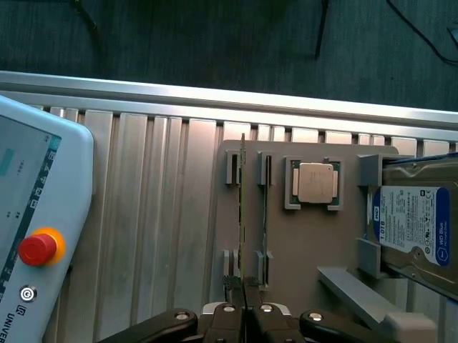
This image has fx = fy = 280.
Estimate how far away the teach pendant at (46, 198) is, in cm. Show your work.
True span ≈ 21.5 cm
Endpoints: (46, 113), (46, 326)
Span in the image = 326 - 113 = 213 px
Distance = focal length * true span / span in the image = 280 * 21.5 / 213 = 28.3 cm
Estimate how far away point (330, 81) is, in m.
1.209
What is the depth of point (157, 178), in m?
0.322
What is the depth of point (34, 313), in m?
0.275
